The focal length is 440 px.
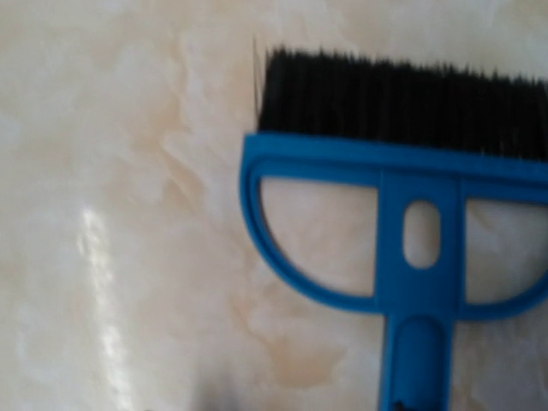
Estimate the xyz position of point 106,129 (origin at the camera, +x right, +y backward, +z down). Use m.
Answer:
(-0.053, -0.136, -0.025)

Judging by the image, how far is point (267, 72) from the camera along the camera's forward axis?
0.457ft

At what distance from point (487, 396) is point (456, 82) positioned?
99 millimetres

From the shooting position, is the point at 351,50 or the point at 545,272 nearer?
the point at 545,272

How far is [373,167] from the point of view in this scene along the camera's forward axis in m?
0.127

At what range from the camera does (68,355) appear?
11.7 cm

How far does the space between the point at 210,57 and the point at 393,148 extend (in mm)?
68

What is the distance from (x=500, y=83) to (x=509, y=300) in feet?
0.239

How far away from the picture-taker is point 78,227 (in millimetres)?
128

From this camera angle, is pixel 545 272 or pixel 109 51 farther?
pixel 109 51

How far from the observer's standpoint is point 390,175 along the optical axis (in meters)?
0.128

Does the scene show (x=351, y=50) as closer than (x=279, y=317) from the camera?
No

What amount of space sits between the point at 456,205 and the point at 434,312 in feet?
0.108

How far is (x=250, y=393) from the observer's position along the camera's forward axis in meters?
0.115

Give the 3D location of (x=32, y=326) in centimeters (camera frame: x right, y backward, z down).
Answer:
(-7.2, -12.0, 3.6)

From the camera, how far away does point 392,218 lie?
125 millimetres

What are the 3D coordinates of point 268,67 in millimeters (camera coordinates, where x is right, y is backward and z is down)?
(0, -140, -46)

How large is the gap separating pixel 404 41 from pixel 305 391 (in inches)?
4.66

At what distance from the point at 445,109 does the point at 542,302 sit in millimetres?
68

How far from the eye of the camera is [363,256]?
0.124m

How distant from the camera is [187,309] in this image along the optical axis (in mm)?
121
